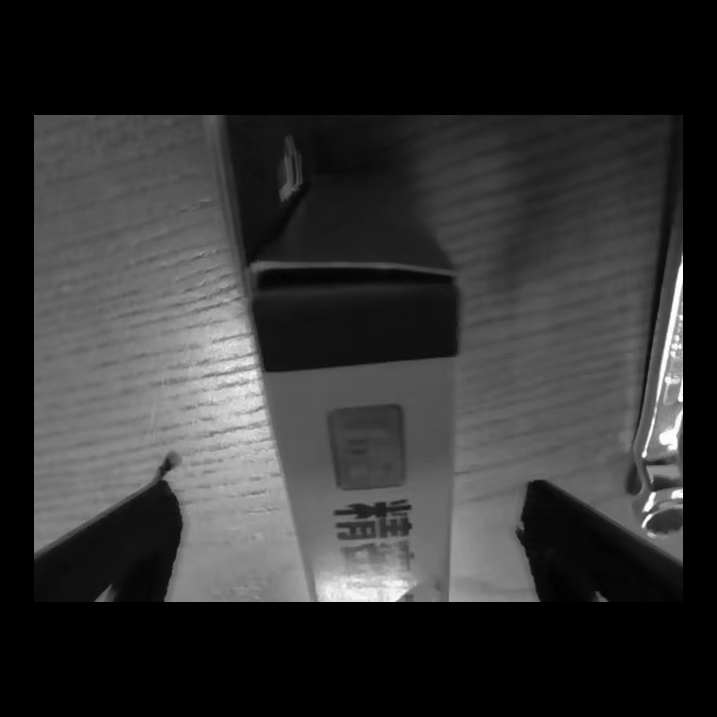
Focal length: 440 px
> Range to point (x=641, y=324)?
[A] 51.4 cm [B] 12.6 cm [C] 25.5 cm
[B] 12.6 cm
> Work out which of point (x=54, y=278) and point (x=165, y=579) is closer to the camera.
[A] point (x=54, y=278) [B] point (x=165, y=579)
[B] point (x=165, y=579)
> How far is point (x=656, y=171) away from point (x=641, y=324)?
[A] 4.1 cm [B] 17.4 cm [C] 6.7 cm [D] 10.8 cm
[A] 4.1 cm
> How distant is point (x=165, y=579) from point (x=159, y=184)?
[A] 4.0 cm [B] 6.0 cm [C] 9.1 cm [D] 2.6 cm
[C] 9.1 cm
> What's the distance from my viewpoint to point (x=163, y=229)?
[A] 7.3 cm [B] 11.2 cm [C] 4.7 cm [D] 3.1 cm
[B] 11.2 cm
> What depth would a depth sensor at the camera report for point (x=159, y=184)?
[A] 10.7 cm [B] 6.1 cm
[A] 10.7 cm
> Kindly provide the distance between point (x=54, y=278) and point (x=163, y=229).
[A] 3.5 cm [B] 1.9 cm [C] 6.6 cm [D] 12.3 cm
[A] 3.5 cm
